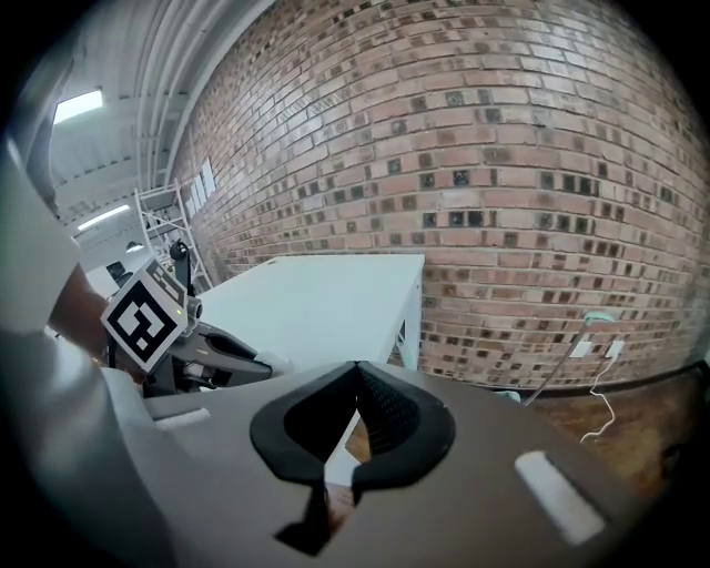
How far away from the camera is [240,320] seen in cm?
34.3

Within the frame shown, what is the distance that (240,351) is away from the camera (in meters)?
0.19

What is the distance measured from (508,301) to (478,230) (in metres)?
0.27

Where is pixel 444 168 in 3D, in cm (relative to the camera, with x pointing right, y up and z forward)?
(25.0, 32.1, 39.5)

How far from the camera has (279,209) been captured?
0.76m

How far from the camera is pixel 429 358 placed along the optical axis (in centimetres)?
73.2

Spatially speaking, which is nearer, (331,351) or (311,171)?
(331,351)

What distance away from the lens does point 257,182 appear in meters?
0.75

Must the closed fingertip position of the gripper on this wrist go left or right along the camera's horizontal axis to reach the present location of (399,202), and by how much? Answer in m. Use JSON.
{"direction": "right", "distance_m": 0.145}

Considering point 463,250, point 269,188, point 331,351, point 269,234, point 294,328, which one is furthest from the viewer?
point 269,234

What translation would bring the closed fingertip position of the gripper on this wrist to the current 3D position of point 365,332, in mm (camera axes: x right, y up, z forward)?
(20, -28, 146)

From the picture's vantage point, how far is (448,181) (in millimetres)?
406

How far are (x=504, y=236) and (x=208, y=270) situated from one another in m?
3.03

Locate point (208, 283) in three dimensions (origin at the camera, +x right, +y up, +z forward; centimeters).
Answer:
(-227.8, -5.4, 205.9)

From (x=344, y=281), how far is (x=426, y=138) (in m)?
0.48

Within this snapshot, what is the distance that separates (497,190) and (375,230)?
1.337 ft

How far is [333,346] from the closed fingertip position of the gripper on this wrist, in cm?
13.8

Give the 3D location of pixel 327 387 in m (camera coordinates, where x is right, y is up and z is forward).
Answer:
(-0.015, -0.055, 0.076)

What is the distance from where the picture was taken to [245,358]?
0.17 meters

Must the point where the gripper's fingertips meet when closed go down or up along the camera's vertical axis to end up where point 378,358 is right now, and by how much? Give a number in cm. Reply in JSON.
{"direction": "down", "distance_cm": 5.1}

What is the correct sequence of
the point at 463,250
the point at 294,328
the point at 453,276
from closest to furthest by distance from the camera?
1. the point at 294,328
2. the point at 463,250
3. the point at 453,276

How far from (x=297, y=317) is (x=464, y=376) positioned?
2.771 feet

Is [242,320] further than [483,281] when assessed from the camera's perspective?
No

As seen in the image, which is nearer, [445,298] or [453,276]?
[453,276]

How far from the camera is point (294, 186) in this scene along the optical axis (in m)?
0.66

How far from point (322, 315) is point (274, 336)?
9.6 cm

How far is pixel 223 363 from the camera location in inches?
5.55
